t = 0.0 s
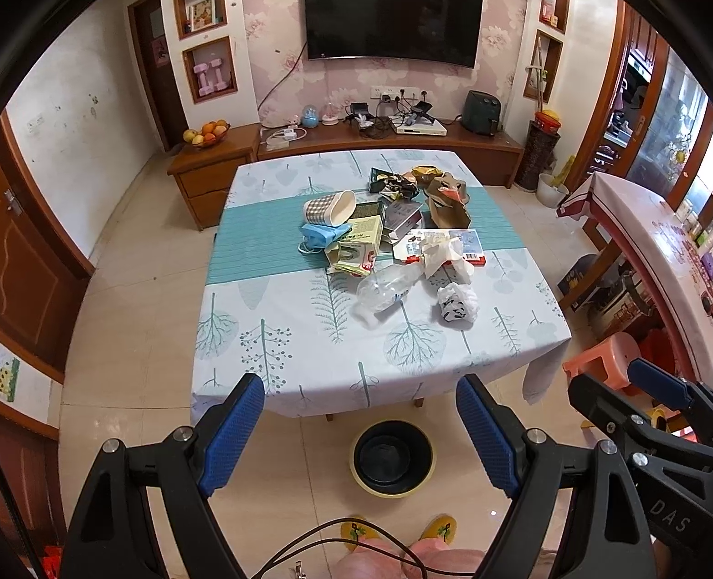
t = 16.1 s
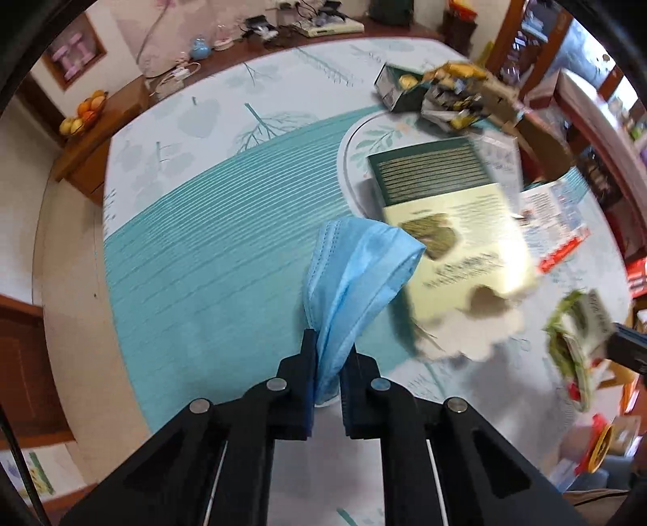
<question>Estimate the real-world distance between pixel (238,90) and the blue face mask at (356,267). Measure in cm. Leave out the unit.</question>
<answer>30.4</answer>
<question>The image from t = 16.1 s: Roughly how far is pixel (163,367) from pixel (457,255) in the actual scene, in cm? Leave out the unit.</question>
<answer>23.0</answer>
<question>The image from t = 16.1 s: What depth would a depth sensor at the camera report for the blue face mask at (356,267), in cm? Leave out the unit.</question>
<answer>9.7</answer>
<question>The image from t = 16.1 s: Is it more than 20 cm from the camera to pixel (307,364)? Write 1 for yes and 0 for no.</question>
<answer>0</answer>
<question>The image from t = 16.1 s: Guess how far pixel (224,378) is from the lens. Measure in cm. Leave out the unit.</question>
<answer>15.9</answer>
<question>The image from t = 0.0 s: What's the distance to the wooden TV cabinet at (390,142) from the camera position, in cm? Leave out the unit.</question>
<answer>146.0</answer>
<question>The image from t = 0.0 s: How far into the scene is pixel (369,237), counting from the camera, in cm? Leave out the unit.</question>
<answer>46.3</answer>
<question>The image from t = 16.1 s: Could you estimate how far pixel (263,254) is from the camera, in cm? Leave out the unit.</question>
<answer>18.3</answer>
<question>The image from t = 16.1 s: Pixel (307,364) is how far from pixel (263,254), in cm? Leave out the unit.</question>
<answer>11.3</answer>
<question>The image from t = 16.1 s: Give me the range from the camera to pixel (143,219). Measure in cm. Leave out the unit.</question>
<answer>19.5</answer>
